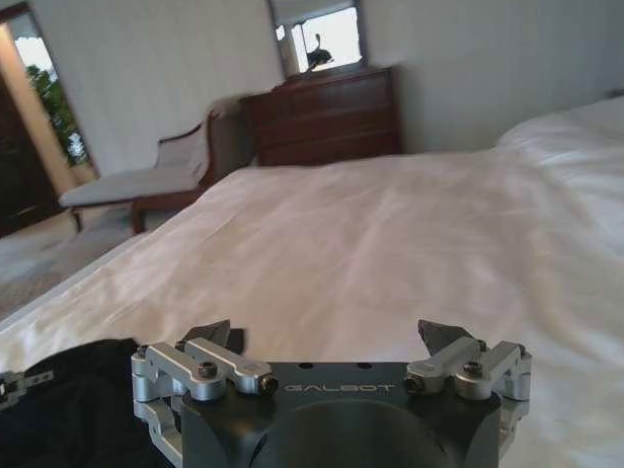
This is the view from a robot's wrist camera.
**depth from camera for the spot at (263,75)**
3.37m

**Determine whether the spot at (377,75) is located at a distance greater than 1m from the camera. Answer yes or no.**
yes

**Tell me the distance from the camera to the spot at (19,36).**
3.95m

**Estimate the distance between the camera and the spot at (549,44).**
2.76m

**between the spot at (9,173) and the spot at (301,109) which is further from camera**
the spot at (9,173)

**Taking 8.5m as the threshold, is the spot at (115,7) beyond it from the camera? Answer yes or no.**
no

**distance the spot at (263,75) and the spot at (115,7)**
1.48m

